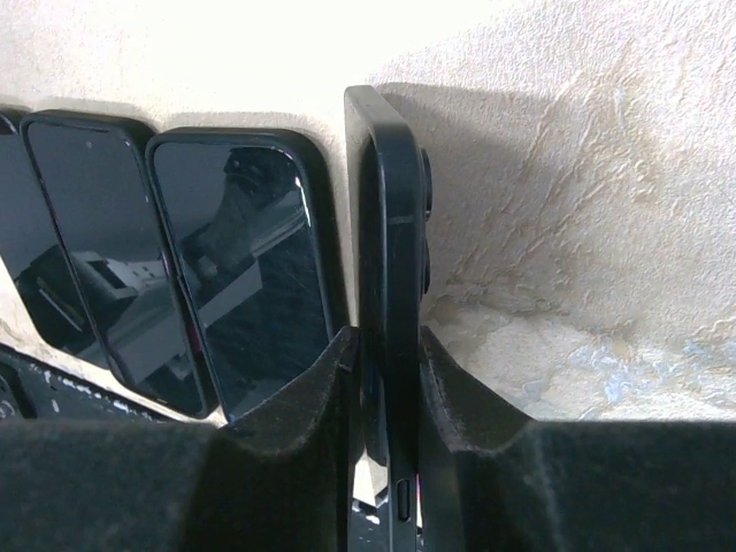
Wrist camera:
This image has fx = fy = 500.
point (27, 138) / point (201, 380) distance (inches) = 5.1
depth reading for point (201, 380) (inches) = 9.7
depth separation point (660, 451) to point (340, 309) (inches) = 6.0
